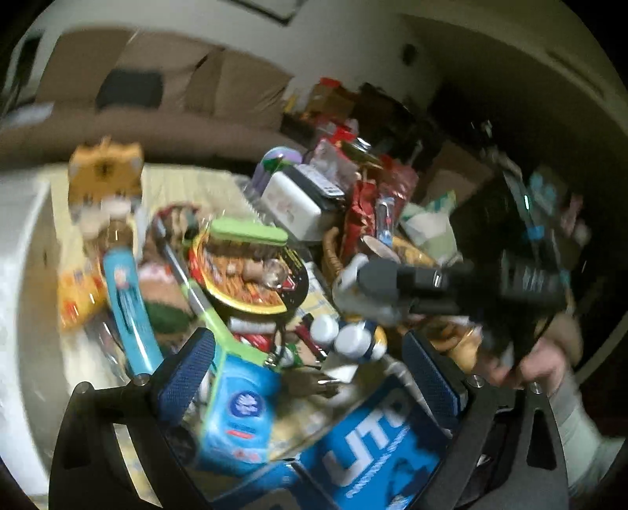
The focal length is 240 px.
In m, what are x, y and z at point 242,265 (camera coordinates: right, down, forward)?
(-0.085, 0.005, 0.304)

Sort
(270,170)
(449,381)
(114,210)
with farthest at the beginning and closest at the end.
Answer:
(270,170), (114,210), (449,381)

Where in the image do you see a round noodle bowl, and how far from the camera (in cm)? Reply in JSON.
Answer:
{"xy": [225, 288], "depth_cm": 26.1}

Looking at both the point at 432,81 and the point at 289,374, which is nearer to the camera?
the point at 289,374

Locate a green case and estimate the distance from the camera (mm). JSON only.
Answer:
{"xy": [247, 233], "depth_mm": 287}

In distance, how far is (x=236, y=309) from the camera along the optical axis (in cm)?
24.9

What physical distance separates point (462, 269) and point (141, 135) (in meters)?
1.089

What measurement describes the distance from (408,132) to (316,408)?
301.6 centimetres

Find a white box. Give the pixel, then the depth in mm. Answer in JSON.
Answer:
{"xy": [290, 204], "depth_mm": 482}

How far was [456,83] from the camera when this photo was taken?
92.09 inches

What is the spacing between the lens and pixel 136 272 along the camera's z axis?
0.666 ft

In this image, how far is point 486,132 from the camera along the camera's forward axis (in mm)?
1370

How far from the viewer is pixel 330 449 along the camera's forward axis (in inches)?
6.13

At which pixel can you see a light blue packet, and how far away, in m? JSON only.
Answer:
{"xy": [239, 411], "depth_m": 0.189}

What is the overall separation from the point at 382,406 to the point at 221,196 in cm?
49.6

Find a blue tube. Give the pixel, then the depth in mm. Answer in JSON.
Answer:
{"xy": [130, 306], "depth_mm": 176}

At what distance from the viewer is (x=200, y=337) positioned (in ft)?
0.324

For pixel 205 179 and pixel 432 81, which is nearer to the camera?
pixel 205 179

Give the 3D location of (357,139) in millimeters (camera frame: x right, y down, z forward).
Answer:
(146, -359, 642)

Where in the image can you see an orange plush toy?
(105, 176)

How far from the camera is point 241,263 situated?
0.306 metres

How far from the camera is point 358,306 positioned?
0.532ft

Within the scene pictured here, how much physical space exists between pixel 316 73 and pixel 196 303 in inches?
89.04
